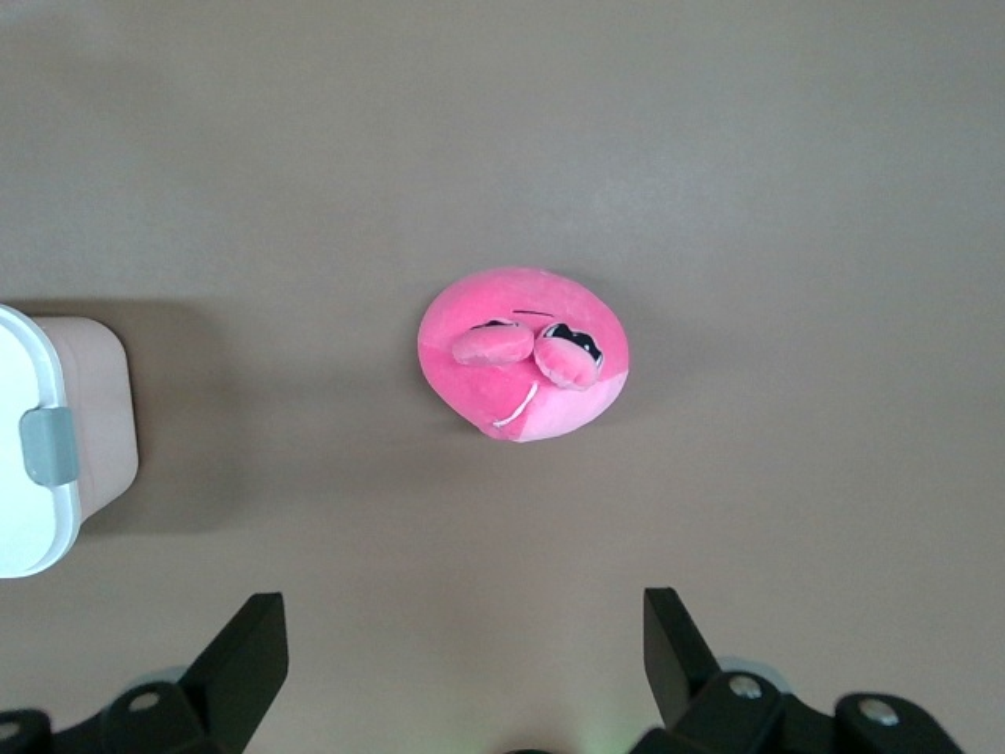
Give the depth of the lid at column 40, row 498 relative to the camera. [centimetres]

51.0 cm

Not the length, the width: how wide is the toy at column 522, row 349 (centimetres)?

16.9 cm

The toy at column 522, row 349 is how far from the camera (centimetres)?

44.6 cm

